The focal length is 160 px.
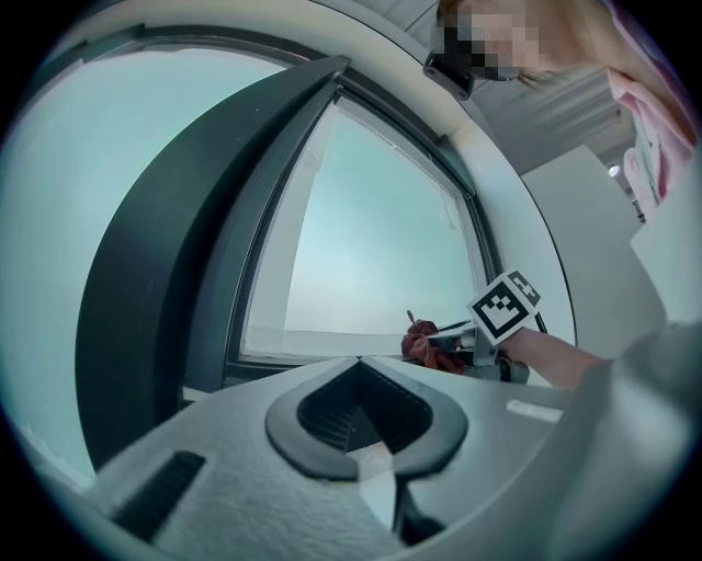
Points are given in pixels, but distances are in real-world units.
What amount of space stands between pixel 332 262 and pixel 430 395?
0.785 feet

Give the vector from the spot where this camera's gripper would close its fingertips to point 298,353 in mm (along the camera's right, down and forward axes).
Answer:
(-82, 51, 99)

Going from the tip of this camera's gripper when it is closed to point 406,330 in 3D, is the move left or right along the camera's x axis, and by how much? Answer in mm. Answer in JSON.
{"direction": "right", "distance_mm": 101}

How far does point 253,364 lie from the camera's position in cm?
13.8

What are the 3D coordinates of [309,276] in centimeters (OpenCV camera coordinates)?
(-6.6, -0.1, 24.8)

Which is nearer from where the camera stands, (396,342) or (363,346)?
(363,346)

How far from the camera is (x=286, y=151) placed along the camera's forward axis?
0.18m

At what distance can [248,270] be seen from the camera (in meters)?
0.15

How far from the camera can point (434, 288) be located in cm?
42.3

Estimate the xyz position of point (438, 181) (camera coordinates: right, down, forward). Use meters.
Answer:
(0.406, -0.460, 0.680)

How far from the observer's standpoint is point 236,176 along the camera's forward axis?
12.7cm

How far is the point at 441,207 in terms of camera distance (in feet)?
2.04

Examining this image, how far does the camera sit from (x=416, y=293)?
37.3cm

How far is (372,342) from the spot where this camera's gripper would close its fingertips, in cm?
17.7

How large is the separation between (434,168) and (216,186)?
79.3cm

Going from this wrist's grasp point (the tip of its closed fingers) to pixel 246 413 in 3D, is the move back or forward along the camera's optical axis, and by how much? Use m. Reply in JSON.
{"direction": "back", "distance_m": 0.064}

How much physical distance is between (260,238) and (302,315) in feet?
0.39

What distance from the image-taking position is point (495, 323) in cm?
15.8

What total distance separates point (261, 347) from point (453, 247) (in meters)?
0.67

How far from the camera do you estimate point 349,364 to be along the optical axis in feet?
0.31

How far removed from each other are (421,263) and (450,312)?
177 millimetres

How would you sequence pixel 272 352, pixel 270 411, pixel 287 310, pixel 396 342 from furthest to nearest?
pixel 396 342 > pixel 287 310 > pixel 272 352 > pixel 270 411

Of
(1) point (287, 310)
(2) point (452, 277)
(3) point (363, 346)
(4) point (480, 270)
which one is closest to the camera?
(1) point (287, 310)

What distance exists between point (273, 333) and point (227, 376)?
3.57 inches

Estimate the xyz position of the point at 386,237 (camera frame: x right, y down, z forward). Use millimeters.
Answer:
(76, -91, 369)

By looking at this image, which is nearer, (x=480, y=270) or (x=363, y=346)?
(x=363, y=346)

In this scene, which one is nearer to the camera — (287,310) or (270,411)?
(270,411)
